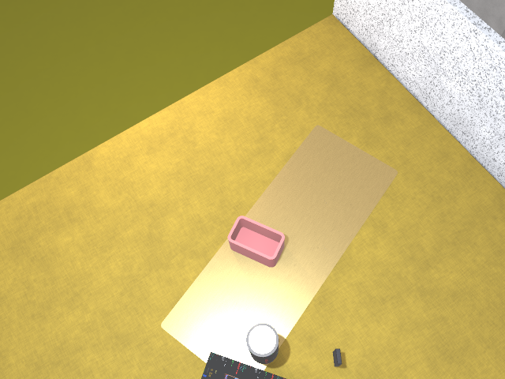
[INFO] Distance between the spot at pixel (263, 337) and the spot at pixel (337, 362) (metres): 0.155
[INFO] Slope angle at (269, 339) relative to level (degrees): 0
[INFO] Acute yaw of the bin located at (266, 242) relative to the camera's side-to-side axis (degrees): 26
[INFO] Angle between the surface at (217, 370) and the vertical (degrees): 90
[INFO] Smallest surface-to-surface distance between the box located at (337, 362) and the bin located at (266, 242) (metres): 0.194
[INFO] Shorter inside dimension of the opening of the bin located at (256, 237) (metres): 0.048
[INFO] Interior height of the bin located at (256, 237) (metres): 0.050
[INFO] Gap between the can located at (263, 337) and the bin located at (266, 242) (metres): 0.131
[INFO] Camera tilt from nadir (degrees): 25
